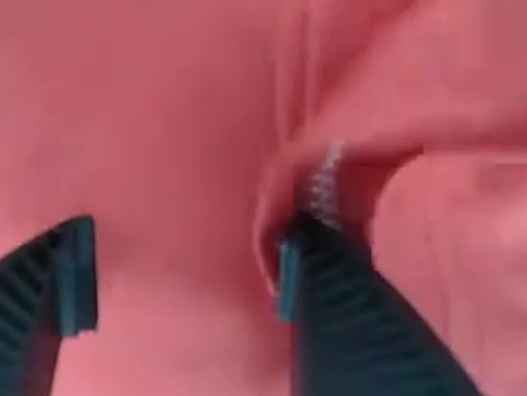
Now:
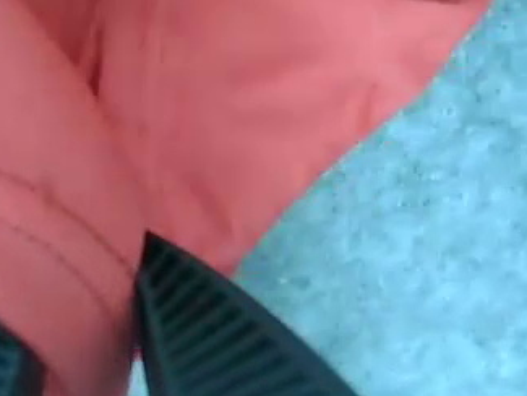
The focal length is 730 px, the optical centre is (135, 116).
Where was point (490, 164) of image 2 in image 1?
out of view
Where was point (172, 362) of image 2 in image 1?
on the gripper
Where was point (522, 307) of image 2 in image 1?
out of view
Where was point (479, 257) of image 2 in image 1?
out of view
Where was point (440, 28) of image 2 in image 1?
out of view
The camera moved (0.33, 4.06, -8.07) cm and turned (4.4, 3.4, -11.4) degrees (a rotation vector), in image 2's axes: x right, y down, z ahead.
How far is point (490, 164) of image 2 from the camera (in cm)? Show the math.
In image 1: out of view, so can't triangulate
Depth by eye ~ 22.0 cm
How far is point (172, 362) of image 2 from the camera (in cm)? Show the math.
In image 1: it moves with the camera, so can't triangulate
Depth by eye ~ 9.7 cm
